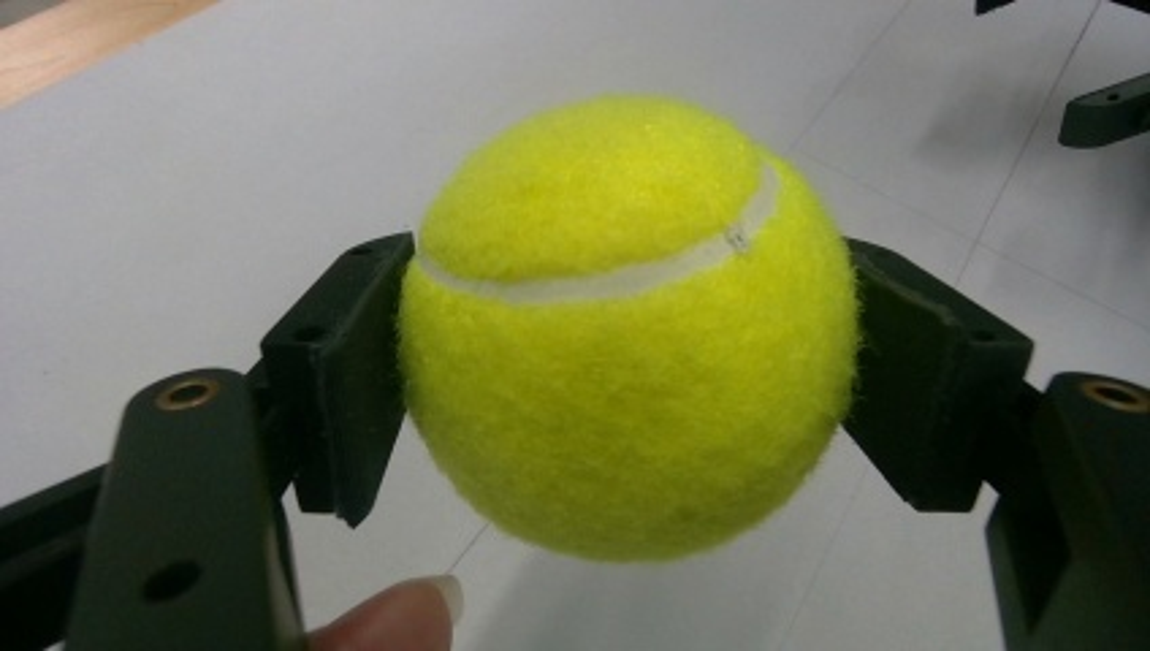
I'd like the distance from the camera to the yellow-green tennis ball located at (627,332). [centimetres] 7.0 cm
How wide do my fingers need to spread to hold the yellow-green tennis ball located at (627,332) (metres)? 0.065 m
